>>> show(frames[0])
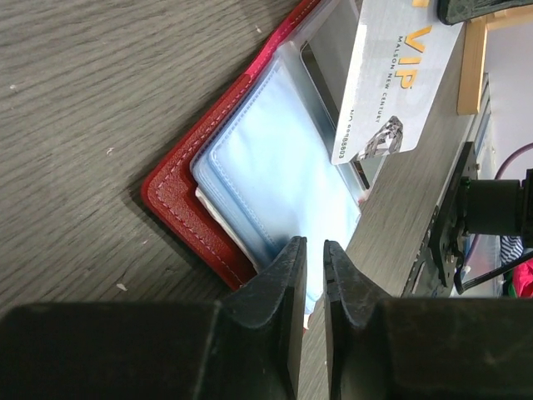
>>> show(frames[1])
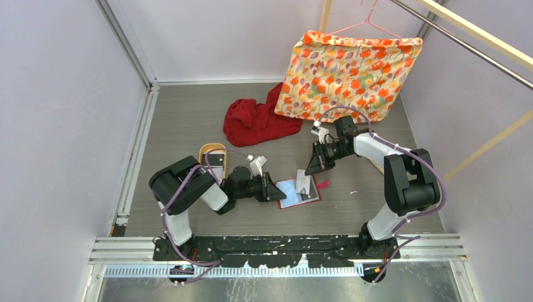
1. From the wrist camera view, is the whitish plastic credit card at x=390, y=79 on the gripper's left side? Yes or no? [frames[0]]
no
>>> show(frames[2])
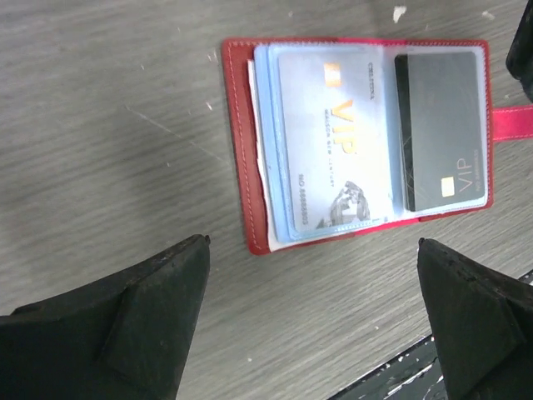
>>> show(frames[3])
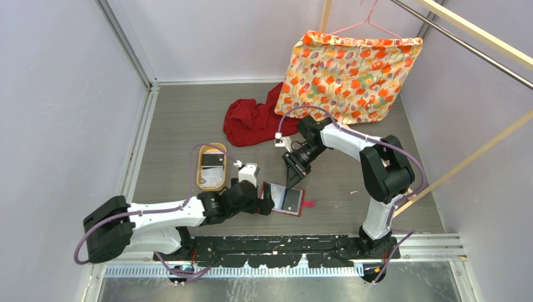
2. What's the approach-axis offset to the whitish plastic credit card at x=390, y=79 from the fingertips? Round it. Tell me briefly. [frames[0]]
About 6 centimetres, forward only.
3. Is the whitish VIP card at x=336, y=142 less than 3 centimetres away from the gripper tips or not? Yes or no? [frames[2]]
no
